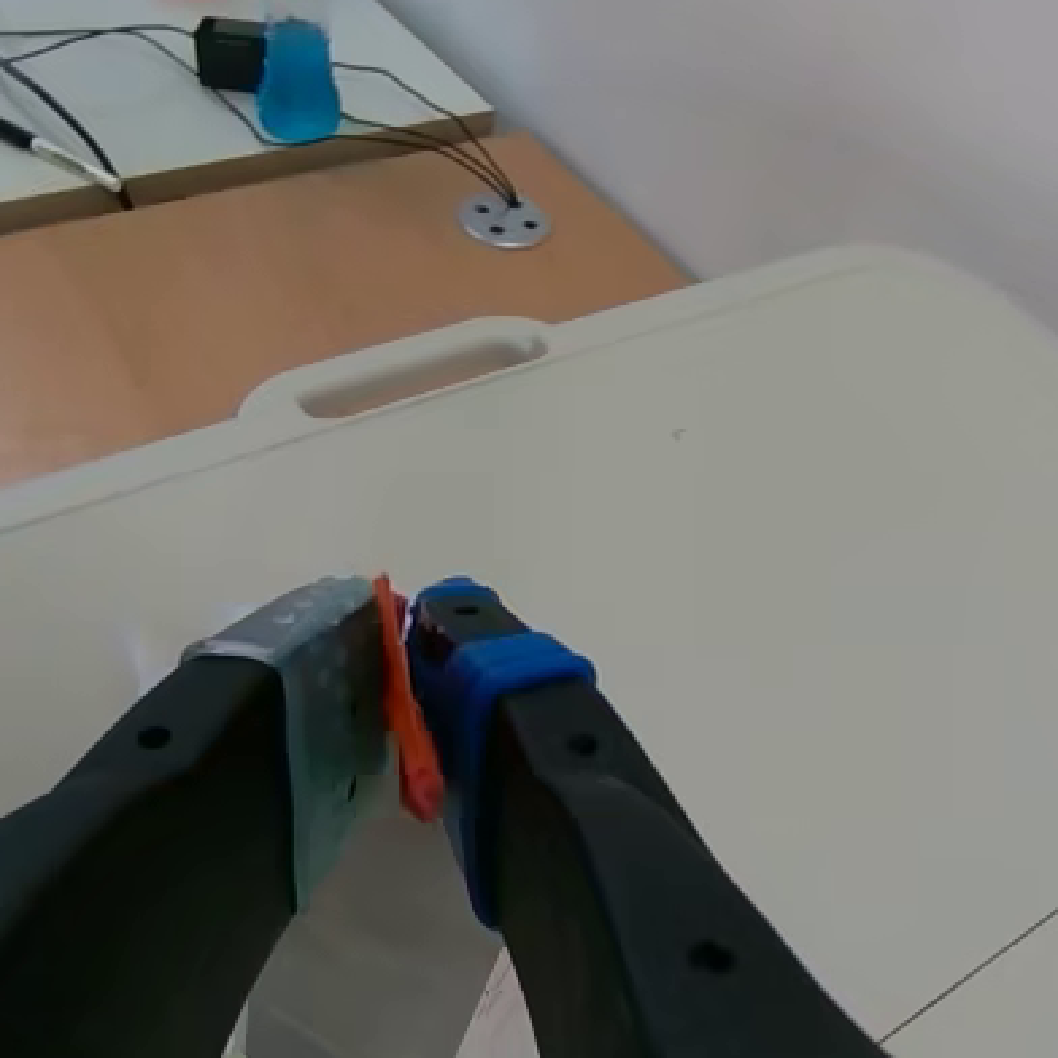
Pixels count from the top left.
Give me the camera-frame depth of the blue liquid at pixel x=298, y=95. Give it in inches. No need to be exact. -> 34 inches
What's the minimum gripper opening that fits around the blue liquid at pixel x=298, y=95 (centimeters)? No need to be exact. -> 6 centimeters
